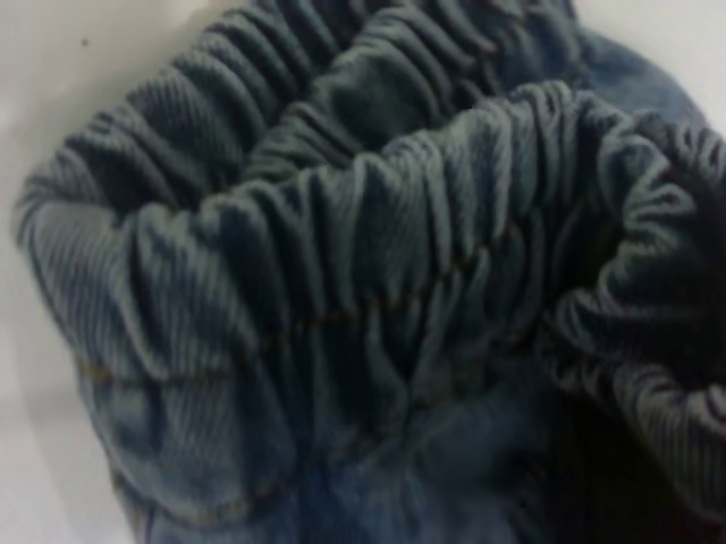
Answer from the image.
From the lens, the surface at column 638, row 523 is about 9 centimetres away.
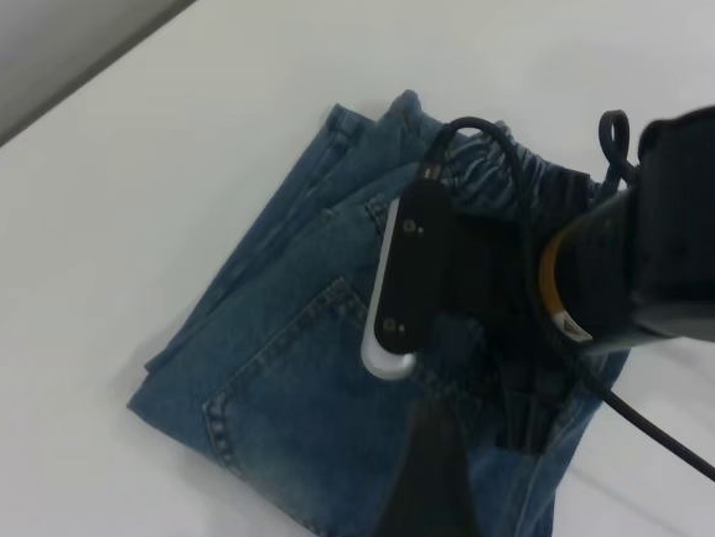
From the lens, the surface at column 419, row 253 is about 31 centimetres away.
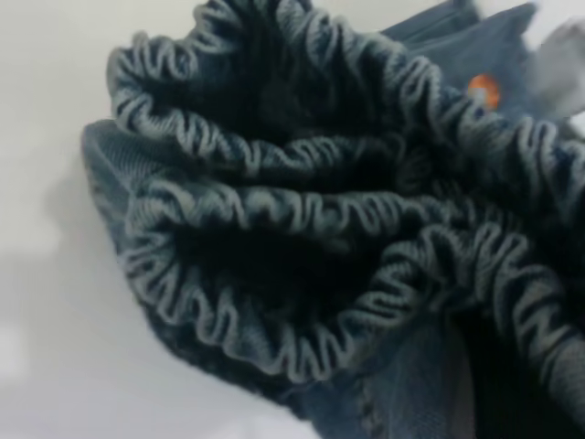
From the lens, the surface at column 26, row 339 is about 25 centimetres away.
